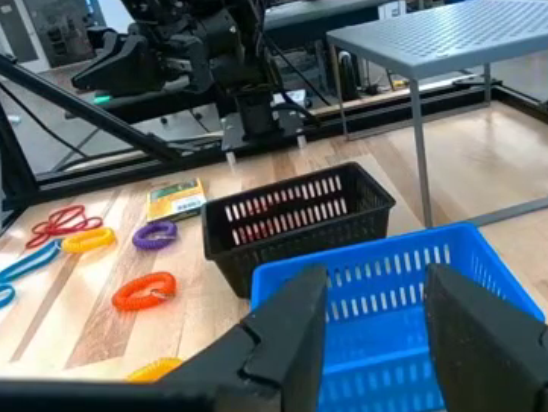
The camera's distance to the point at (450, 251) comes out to 13 inches.
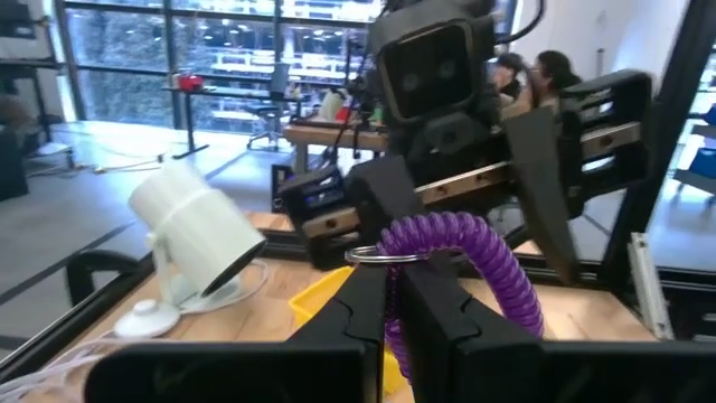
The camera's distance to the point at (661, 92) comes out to 19 inches.
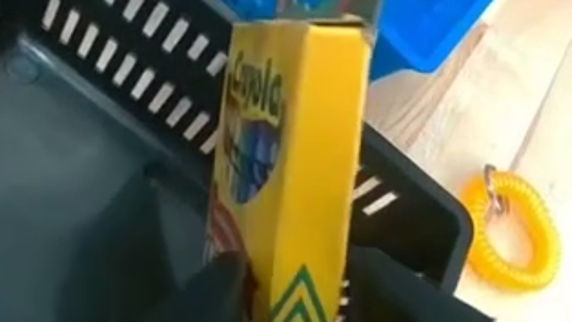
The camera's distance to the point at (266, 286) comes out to 3 inches.
